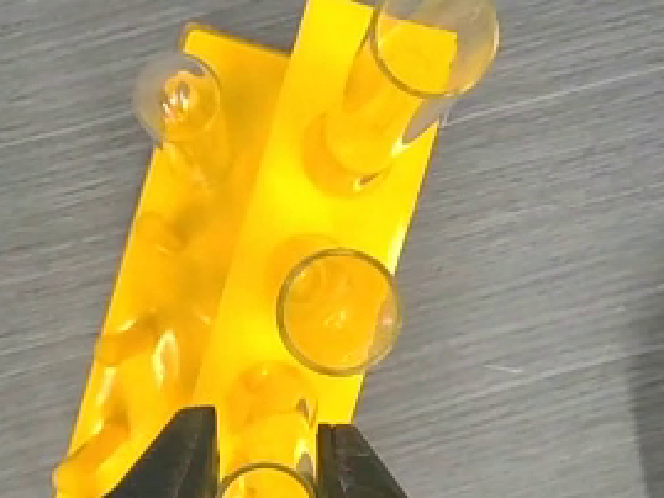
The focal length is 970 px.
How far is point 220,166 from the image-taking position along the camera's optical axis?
0.891ft

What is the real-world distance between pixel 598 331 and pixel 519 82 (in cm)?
8.8

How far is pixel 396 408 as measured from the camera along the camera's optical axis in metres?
0.324

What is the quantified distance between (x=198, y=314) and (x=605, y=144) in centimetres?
15.3

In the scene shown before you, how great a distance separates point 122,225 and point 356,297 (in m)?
0.134

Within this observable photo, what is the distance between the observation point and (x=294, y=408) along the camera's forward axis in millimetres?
222

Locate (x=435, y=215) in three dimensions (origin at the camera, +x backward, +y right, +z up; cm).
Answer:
(-32.7, 3.4, 1.0)

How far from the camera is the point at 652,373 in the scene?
1.084 feet

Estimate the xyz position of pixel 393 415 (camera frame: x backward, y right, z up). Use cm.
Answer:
(-32.3, 2.1, -5.6)

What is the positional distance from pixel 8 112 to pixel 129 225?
0.054 metres

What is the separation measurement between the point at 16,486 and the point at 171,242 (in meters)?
0.102

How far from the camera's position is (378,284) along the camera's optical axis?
211 mm

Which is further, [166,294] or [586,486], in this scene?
[586,486]

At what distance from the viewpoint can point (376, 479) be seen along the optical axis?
0.378ft

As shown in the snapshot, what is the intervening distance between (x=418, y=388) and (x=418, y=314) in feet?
0.082

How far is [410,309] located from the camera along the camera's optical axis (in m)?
0.325

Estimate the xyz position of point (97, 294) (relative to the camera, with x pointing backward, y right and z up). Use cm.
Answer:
(-31.7, -7.8, -1.5)

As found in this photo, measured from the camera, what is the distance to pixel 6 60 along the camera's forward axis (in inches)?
12.51

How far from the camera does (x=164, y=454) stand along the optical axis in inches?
4.85
